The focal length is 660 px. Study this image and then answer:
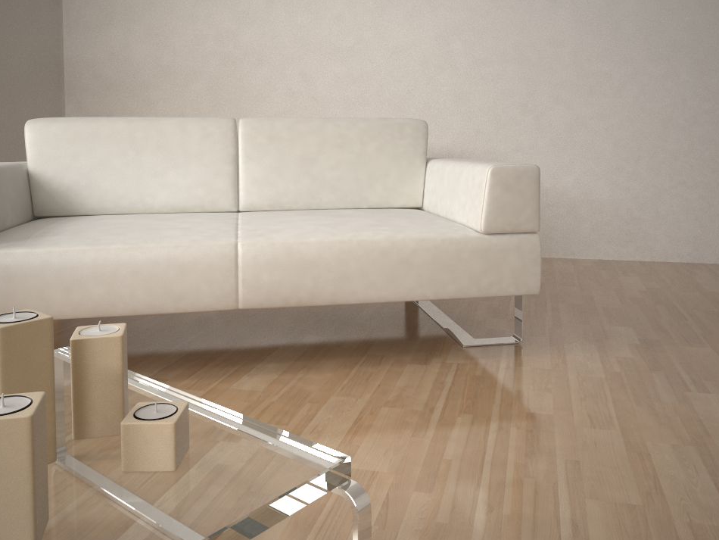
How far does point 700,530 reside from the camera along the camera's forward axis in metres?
1.16

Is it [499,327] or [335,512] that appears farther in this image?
[499,327]

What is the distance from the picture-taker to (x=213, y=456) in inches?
34.8

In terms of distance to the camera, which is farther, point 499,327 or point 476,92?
point 476,92

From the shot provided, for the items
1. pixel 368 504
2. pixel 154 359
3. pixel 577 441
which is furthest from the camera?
pixel 154 359

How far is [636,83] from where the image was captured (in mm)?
3393

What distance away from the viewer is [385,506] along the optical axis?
125 centimetres

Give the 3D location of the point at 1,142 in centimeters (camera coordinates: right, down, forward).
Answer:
(-209, -75, 384)

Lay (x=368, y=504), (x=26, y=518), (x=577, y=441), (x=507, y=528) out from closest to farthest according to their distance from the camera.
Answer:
(x=26, y=518) < (x=368, y=504) < (x=507, y=528) < (x=577, y=441)

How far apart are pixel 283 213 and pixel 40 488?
1.65m

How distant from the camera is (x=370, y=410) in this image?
65.3 inches

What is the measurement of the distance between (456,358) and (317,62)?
7.83 ft

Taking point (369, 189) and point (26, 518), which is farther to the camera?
point (369, 189)

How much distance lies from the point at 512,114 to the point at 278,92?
1.40 m

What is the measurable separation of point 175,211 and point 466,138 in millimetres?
1901

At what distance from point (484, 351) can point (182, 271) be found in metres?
0.94

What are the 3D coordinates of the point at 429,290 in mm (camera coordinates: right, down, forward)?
(201, 56, 1927)

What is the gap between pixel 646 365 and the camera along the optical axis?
195cm

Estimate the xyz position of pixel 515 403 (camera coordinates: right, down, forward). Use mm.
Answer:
(386, 324, 1696)

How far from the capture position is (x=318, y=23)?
377 centimetres

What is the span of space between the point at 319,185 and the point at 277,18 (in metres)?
1.88

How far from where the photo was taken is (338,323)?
7.95 feet

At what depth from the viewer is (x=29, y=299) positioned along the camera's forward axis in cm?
174
